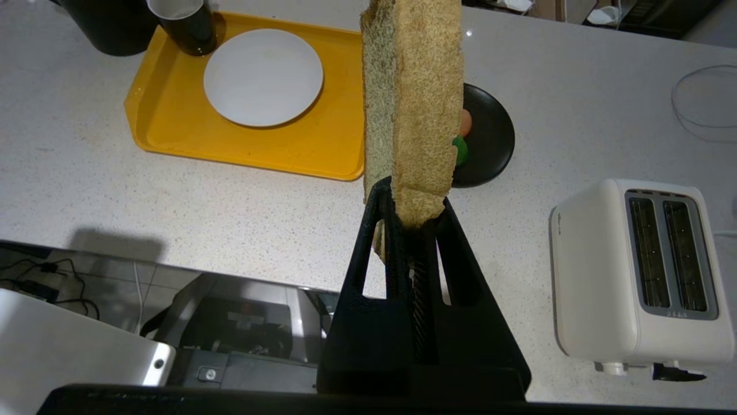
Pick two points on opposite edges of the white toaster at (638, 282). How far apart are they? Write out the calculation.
Real size: about 21.5 cm
Endpoints: (626, 179), (649, 365)
Apparent size = sqrt((649 - 626)^2 + (365 - 179)^2) = 187 px
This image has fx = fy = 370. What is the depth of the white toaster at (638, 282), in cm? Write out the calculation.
Distance from the camera = focal length * real size / apparent size = 370 * 21.5 / 187 = 42.5 cm
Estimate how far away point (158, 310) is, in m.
1.324
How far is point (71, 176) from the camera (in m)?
0.588
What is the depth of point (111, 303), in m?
1.333
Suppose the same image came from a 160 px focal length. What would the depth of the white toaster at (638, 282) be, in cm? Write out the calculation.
Distance from the camera = focal length * real size / apparent size = 160 * 21.5 / 187 = 18.4 cm
